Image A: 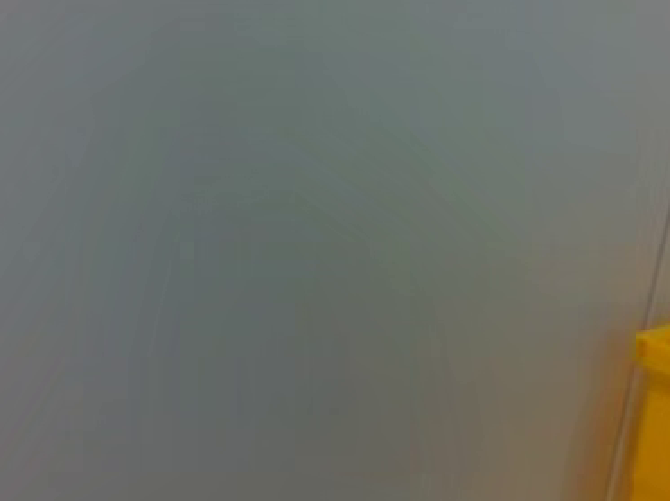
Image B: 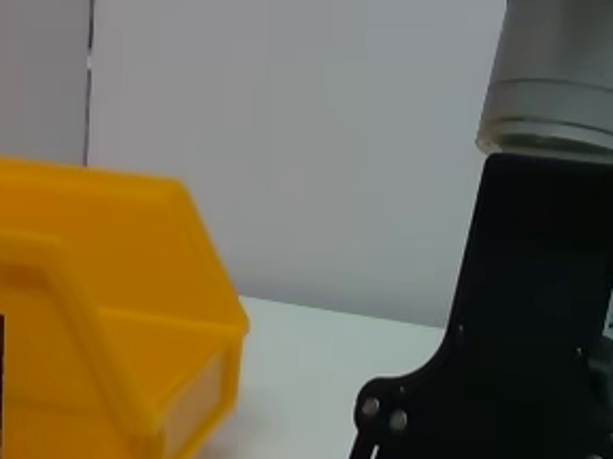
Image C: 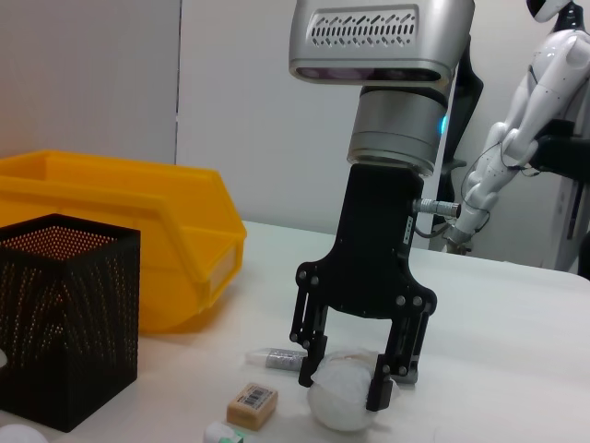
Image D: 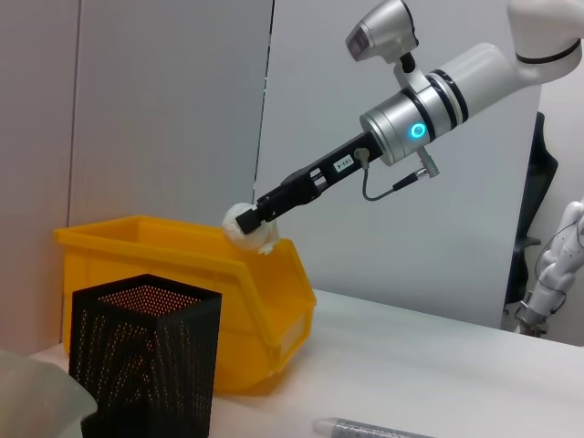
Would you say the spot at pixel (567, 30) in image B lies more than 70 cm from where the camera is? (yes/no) No.
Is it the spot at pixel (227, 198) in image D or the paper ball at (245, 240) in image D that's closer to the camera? The paper ball at (245, 240) in image D, I think.
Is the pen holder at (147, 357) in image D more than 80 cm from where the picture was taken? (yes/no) No.
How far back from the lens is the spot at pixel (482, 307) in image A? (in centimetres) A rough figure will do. I'd say 39 cm.
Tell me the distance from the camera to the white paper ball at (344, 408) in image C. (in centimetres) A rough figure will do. Maybe 35 cm.
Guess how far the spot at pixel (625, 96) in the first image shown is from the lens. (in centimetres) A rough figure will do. 41 cm.
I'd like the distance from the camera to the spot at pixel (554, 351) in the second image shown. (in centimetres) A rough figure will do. Roughly 34 cm.
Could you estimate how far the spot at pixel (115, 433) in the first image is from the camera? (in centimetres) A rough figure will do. It's about 31 cm away.
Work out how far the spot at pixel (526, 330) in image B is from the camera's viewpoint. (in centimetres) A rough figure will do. That's 34 cm.
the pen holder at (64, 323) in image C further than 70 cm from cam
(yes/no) No.
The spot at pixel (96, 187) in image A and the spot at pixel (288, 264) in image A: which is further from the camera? It's the spot at pixel (288, 264) in image A.
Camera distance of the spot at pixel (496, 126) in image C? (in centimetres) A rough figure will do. Approximately 210 cm.
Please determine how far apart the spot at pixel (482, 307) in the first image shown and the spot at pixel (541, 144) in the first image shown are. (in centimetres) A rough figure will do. That's roughly 6 cm.
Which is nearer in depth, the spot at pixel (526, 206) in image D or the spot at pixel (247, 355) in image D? That's the spot at pixel (247, 355) in image D.
